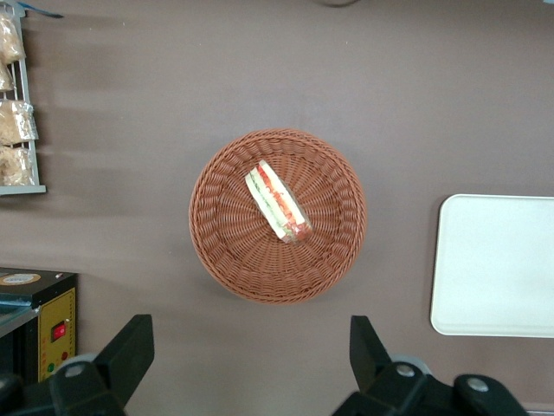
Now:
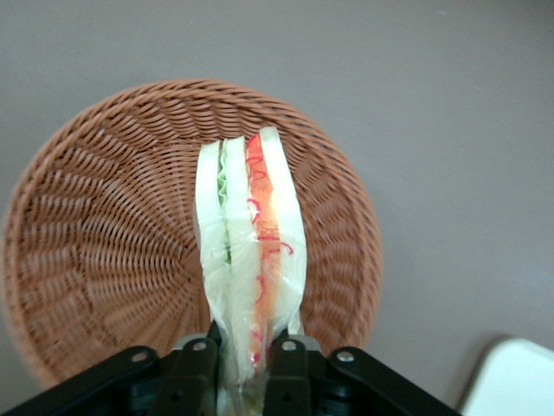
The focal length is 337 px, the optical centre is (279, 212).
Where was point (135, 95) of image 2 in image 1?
[222, 152]
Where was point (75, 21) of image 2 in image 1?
[173, 127]
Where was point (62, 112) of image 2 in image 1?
[184, 172]
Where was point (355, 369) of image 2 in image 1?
on the gripper
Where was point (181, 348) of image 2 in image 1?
on the gripper
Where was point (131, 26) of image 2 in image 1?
[199, 118]
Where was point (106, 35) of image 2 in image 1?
[189, 128]
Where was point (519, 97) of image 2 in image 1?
[407, 67]
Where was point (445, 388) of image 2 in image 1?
[426, 235]
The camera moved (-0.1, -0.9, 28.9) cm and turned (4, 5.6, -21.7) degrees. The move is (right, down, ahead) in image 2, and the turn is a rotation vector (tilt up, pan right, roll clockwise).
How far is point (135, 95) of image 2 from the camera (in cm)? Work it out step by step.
Same point in image 1: (222, 152)
Lens distortion: small
With the camera's turn undone = (222, 152) rotated by (-4, -5.6, 21.7) degrees = (211, 152)
Shift in x = 211 - 135 = 76 px
Pixels from centre = 211 - 279 = -68 px
Depth = (focal length × move right - pixels from centre × move ahead) / shift = (337 × (-0.1) - (-68) × 28.9) / 76 = (-33.7 - (-1965.2)) / 76 = 1931.5 / 76 = 25.4 cm
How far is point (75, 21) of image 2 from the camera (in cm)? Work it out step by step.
Same point in image 1: (173, 127)
Lens distortion: small
With the camera's turn undone = (173, 127) rotated by (-4, -5.6, 21.7) degrees = (174, 109)
Shift in x = 174 - 75 = 99 px
Pixels from centre = 174 - 279 = -105 px
Depth = (focal length × move right - pixels from centre × move ahead) / shift = (337 × (-0.1) - (-105) × 28.9) / 99 = (-33.7 - (-3034.5)) / 99 = 3000.8 / 99 = 30.3 cm
